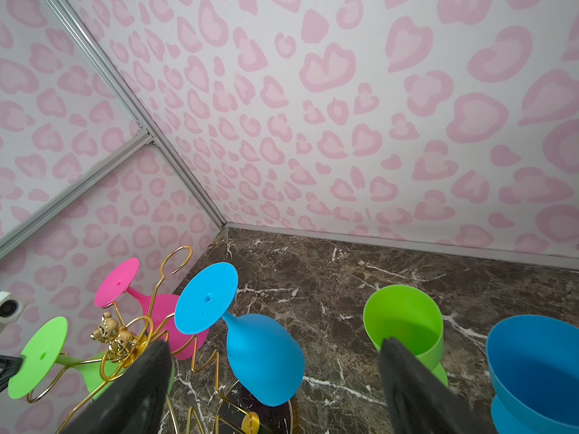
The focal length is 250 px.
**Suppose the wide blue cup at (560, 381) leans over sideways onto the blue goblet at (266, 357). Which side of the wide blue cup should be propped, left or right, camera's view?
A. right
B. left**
B.

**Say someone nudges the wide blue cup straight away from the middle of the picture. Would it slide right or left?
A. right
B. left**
A.

